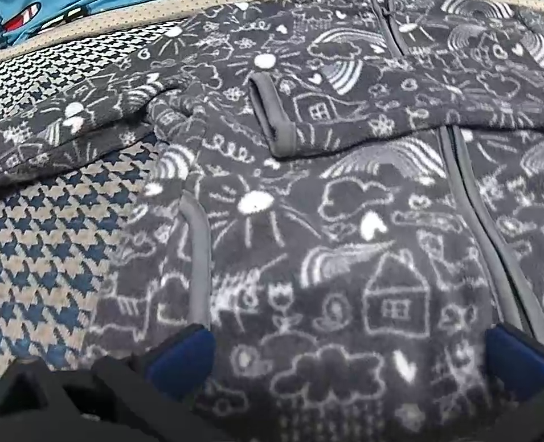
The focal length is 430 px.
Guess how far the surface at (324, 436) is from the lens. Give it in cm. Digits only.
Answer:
13
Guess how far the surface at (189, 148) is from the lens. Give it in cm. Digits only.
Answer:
23
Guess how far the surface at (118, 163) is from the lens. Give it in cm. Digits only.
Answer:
29
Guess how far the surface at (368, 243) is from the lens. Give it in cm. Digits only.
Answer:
17
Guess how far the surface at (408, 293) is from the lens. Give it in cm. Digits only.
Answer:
15
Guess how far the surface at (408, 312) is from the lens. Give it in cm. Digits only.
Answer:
15
